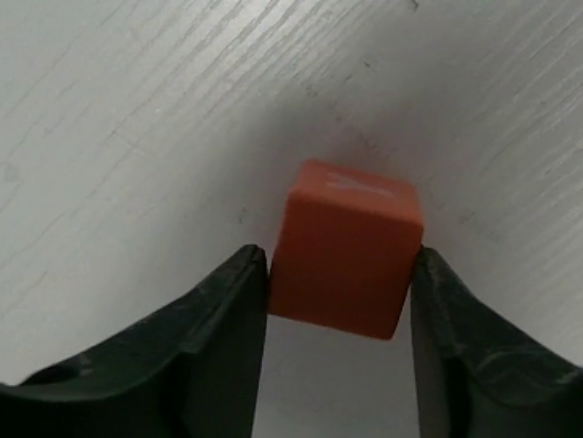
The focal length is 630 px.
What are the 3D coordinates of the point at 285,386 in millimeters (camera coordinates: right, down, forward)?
(-1, 47, 181)

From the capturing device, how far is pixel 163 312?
4.09 inches

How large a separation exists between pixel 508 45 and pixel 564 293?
6.8cm

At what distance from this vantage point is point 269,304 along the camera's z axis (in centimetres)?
14.0

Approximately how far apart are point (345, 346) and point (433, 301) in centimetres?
7.4

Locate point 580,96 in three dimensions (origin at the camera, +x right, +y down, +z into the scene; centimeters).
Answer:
(7.1, -3.0, 14.6)

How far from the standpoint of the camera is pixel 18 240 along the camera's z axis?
0.17 meters

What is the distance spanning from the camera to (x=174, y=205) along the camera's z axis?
0.17 m

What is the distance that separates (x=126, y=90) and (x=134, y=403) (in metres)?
0.11

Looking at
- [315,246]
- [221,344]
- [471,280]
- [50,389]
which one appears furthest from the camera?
[471,280]

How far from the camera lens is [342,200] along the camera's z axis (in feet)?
0.44

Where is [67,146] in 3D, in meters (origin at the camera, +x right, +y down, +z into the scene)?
(-0.056, -0.018, 0.164)

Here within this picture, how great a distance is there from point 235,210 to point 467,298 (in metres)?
0.08

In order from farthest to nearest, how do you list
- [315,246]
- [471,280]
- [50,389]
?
[471,280], [315,246], [50,389]

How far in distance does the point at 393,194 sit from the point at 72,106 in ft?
0.27

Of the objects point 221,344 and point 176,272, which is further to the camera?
point 176,272

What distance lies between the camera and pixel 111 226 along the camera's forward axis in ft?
0.56

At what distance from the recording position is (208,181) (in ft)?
0.54

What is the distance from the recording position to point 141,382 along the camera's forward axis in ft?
0.24

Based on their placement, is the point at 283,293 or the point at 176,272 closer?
the point at 283,293

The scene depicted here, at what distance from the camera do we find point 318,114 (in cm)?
15.5

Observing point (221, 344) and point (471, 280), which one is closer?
point (221, 344)
